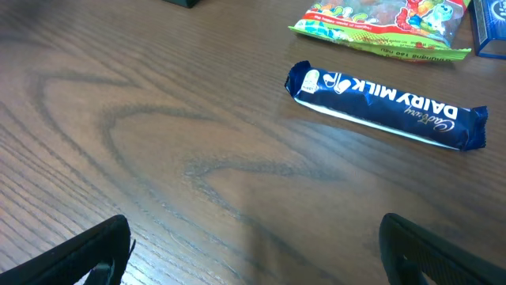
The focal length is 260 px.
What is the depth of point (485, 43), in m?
0.221
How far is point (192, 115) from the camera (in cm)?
22.0
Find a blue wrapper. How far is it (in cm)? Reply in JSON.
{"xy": [412, 115], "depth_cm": 18.1}
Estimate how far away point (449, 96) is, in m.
0.212
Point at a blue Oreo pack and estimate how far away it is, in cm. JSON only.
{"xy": [492, 32], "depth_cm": 21.7}
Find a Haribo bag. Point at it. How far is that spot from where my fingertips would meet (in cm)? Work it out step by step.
Where the fingertips would meet: at (250, 235), depth ≈ 9.5 cm
Haribo bag: at (399, 28), depth ≈ 22.0 cm
Ahead = object depth - fingertip depth = 22.0 - 9.5 = 12.5 cm
Right of the fingertips ≈ 12.9 cm
Down from the fingertips ≈ -13.2 cm
Total distance = √(ahead² + right² + down²) = √(12.5² + 12.9² + (-13.2)²) = 22.3 cm
